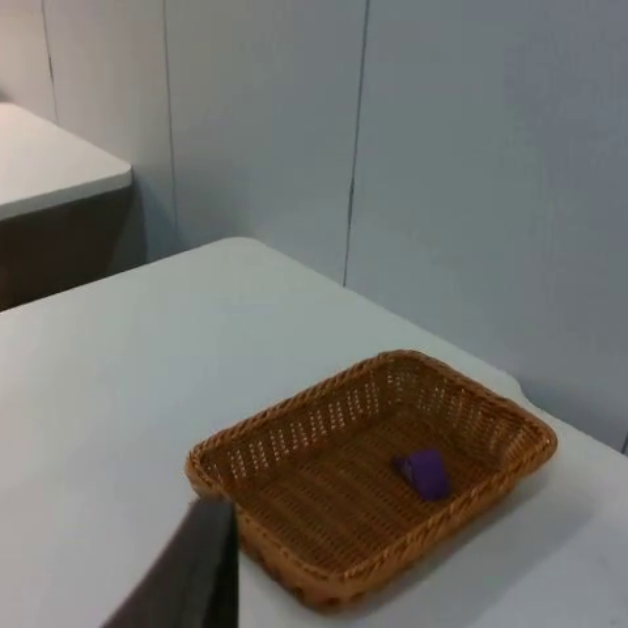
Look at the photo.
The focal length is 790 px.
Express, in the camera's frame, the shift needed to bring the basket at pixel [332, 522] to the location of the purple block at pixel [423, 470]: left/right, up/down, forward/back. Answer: Right: 3.3 inches, up: 1.6 inches, forward: 1.2 inches
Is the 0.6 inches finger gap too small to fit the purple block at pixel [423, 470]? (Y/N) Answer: Y
